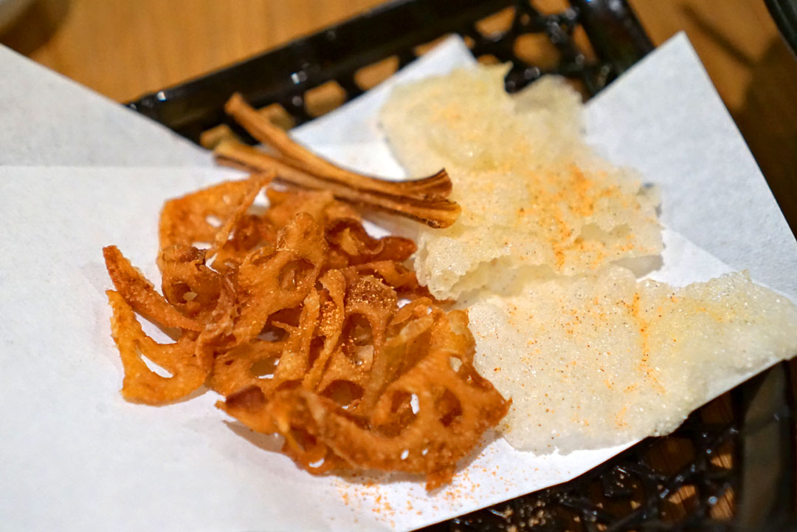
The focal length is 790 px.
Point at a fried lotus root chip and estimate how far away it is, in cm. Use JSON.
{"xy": [384, 429], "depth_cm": 21.8}
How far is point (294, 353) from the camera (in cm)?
22.5
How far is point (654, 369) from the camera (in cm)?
22.5
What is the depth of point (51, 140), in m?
0.258
